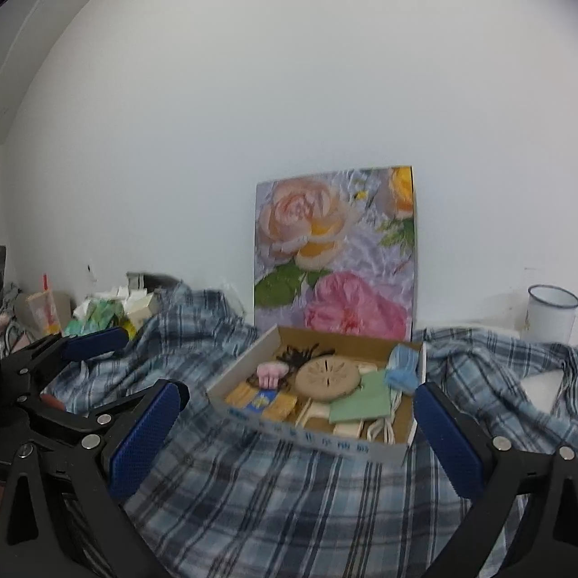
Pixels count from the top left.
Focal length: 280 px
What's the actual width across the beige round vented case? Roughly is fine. Maybe 82 millimeters.
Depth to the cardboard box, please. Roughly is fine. I'd say 402 millimeters.
